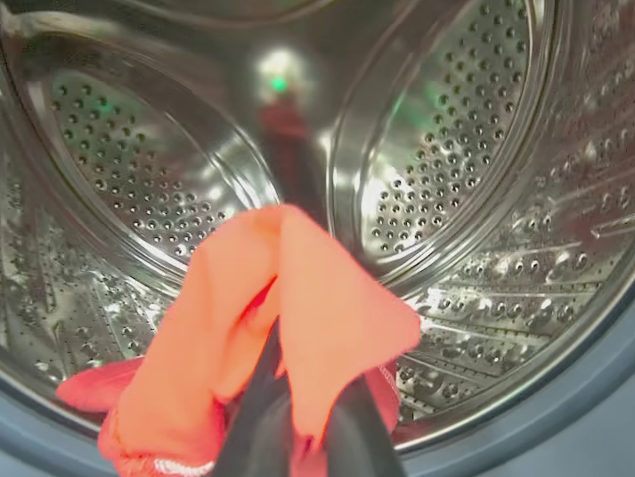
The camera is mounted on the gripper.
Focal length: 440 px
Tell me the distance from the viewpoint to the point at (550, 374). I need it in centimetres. around 17.8 centimetres
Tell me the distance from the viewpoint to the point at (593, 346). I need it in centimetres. around 16.6 centimetres
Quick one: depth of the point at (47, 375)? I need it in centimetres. around 22.4 centimetres
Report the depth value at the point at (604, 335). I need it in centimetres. around 16.3 centimetres
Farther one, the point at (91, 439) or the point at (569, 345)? the point at (91, 439)
